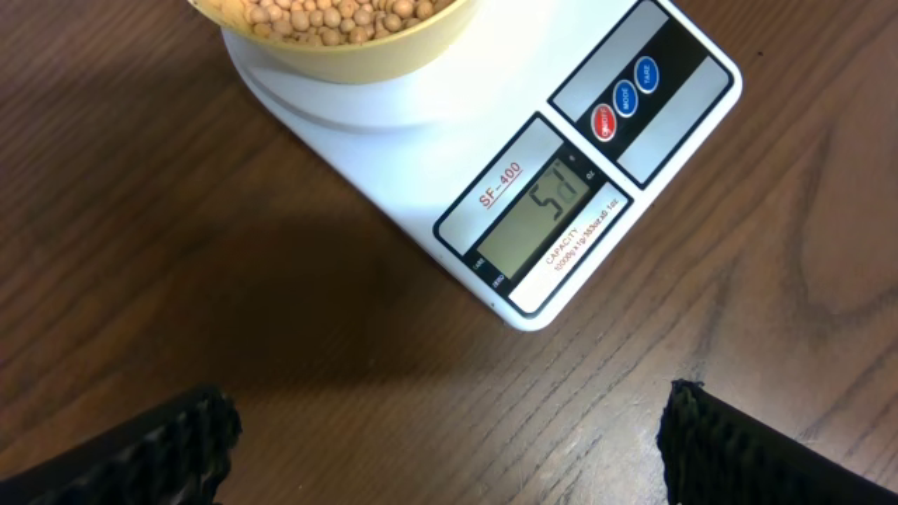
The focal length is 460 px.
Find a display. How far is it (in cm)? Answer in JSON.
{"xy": [550, 198], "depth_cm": 18.7}
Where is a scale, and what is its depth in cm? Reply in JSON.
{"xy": [515, 147], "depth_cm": 18.7}
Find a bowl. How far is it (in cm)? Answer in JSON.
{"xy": [375, 61], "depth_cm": 14.9}
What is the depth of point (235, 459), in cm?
18.9
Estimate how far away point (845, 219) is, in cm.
20.2
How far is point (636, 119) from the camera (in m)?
0.193
